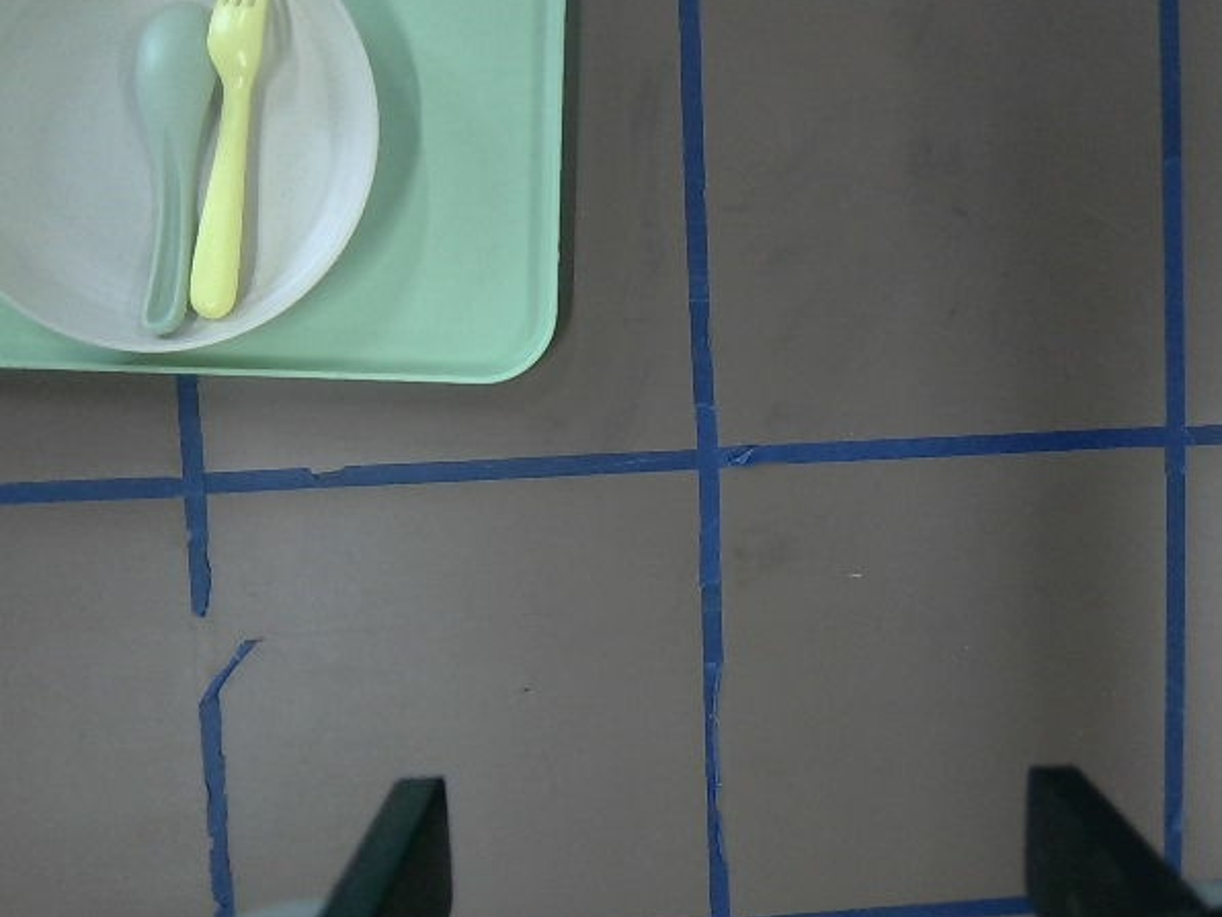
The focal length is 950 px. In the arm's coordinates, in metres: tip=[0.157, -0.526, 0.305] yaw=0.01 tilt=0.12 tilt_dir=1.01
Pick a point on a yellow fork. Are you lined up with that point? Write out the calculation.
Yellow fork: pixel (238, 17)
Going straight down, the gripper lands at: (650, 568)
Offset right in the picture: about -0.178 m
Offset up in the picture: about 0.255 m
Picture right, in the arm's axes = (cos(yaw), sin(yaw)) = (cos(0.01), sin(0.01)) = (1.000, 0.010)
Picture up, in the arm's axes = (-sin(yaw), cos(yaw)) = (-0.010, 1.000)
Move = offset right * picture right + offset up * picture up = -0.178 * (1.000, 0.010) + 0.255 * (-0.010, 1.000) = (-0.181, 0.253) m
Target = tip + move = (0.157, -0.526) + (-0.181, 0.253) = (-0.024, -0.273) m
Distance to move = sqrt((-0.181)^2 + 0.253^2) = 0.311 m
Lined up (within 0.02 m)? 0.311 >= 0.02, so no
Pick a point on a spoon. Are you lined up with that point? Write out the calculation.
Spoon: pixel (175, 70)
Going straight down, the gripper lands at: (650, 568)
Offset right in the picture: about -0.213 m
Offset up in the picture: about 0.237 m
Picture right, in the arm's axes = (cos(yaw), sin(yaw)) = (cos(0.01), sin(0.01)) = (1.000, 0.010)
Picture up, in the arm's axes = (-sin(yaw), cos(yaw)) = (-0.010, 1.000)
Move = offset right * picture right + offset up * picture up = -0.213 * (1.000, 0.010) + 0.237 * (-0.010, 1.000) = (-0.215, 0.235) m
Target = tip + move = (0.157, -0.526) + (-0.215, 0.235) = (-0.058, -0.291) m
Distance to move = sqrt((-0.215)^2 + 0.235^2) = 0.319 m
Lined up (within 0.02 m)? 0.319 >= 0.02, so no
